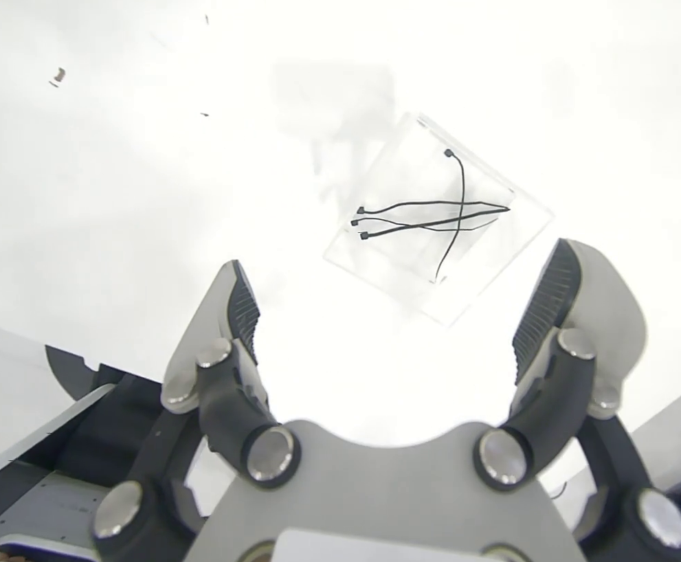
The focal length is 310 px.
Going by depth from the camera, is pixel (182, 354) the nearer one relative to pixel (661, 123)?
yes
Which is at a greater distance from the camera, pixel (424, 52) or pixel (616, 309)?
pixel (424, 52)
Measure how far pixel (182, 354) and pixel (424, 52) are from each other. Measure in centimetres. A rough figure will do. Spell it out.
seventeen centimetres
Give the depth of pixel (432, 418) relative to the camera. Measure in centimetres. A rough figure will do. Spell it out.
thirty centimetres
